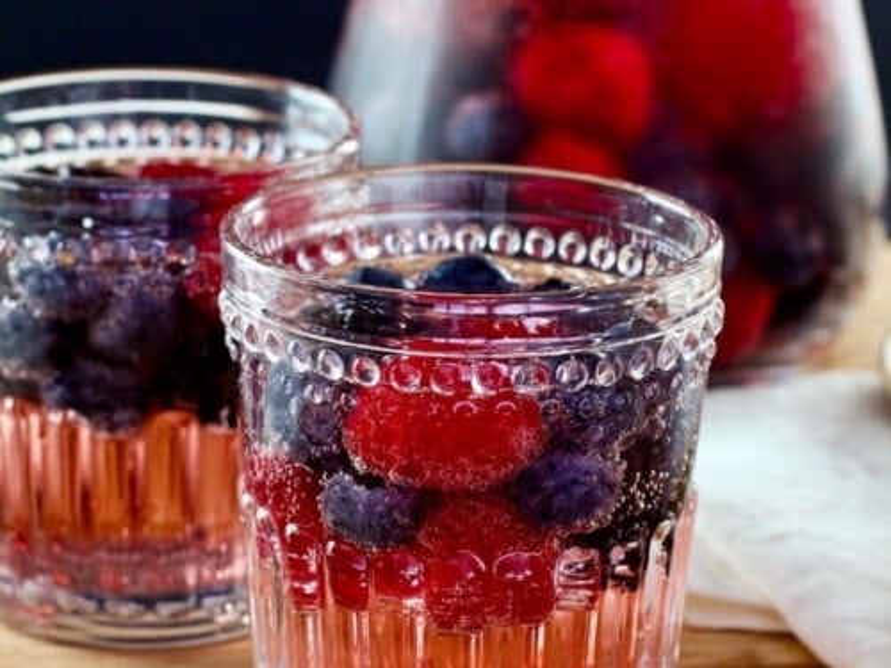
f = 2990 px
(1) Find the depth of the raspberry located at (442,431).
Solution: 455 millimeters
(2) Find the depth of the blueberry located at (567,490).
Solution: 458 millimeters
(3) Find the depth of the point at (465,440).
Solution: 454 millimeters
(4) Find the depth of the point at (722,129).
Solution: 600 millimeters
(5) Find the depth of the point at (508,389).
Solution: 455 millimeters
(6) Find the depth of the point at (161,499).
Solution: 527 millimeters
